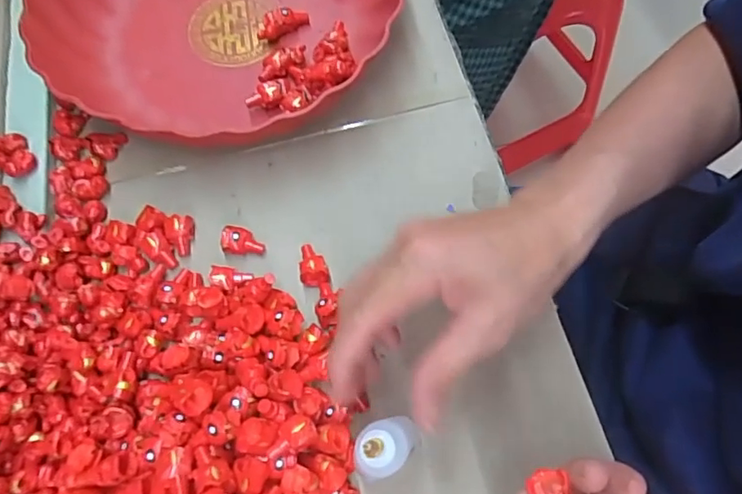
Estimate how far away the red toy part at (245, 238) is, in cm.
34.0
